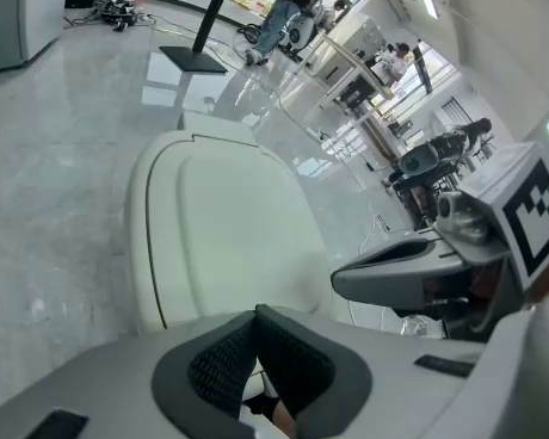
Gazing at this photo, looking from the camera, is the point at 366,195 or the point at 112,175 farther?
the point at 366,195

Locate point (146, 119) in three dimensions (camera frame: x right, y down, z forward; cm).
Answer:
(-51.7, -41.9, 58.0)

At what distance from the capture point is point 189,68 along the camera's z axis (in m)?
0.88

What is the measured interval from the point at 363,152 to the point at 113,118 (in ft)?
8.53

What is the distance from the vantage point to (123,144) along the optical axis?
48.7 cm

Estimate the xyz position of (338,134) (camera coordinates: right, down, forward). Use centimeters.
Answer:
(73.4, -95.9, 191.5)

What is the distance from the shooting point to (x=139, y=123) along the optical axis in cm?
55.4

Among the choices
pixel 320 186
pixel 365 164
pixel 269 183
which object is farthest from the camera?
pixel 365 164

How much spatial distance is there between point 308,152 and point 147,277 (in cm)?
128.4

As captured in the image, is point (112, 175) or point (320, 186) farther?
point (320, 186)

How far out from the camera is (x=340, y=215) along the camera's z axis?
111.8 cm

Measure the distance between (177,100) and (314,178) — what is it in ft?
2.90

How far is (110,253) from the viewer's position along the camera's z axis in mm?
362

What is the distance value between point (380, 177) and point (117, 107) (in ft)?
8.72

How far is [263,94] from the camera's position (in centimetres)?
127.9

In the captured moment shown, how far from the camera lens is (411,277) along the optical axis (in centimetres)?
9.9

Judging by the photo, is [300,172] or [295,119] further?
[295,119]

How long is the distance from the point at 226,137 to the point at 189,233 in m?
0.14

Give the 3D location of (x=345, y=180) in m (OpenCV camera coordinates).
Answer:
(0.571, -0.309, 1.409)

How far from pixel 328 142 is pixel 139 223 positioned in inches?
68.52

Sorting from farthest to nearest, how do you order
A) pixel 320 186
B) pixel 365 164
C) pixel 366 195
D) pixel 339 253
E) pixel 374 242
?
pixel 365 164
pixel 366 195
pixel 374 242
pixel 320 186
pixel 339 253

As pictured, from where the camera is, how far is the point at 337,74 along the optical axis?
12.023 ft

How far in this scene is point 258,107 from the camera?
1.12 meters
